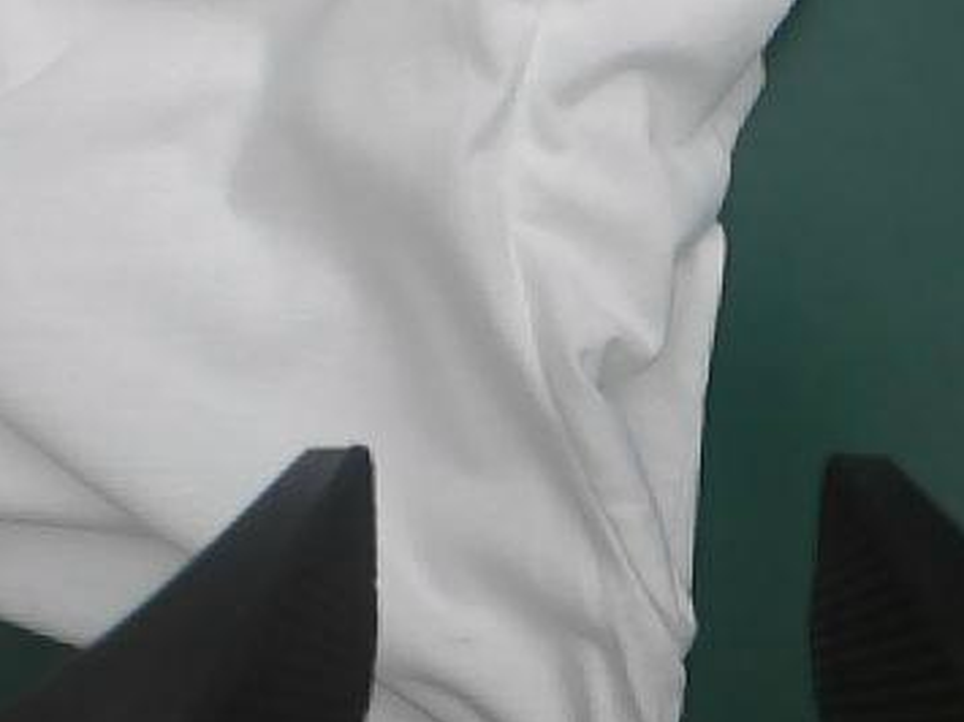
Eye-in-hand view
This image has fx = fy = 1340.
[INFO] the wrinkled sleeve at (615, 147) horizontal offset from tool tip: 0.6 centimeters right
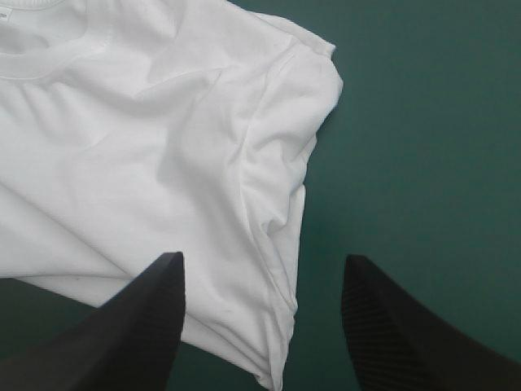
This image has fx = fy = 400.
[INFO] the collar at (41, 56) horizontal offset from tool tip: 18.2 centimeters left
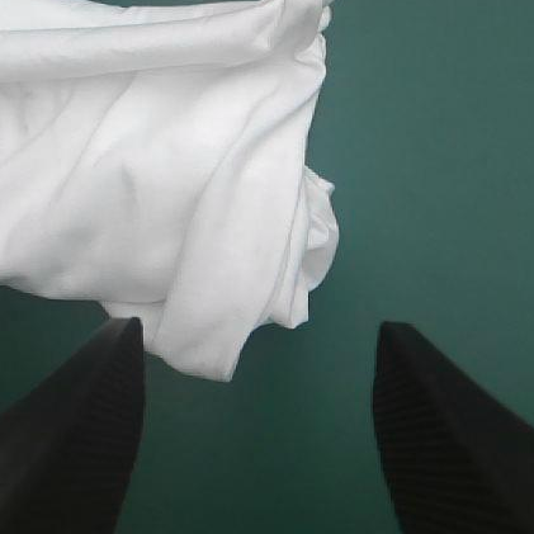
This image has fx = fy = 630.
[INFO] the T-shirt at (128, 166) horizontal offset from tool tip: 5.1 centimeters left
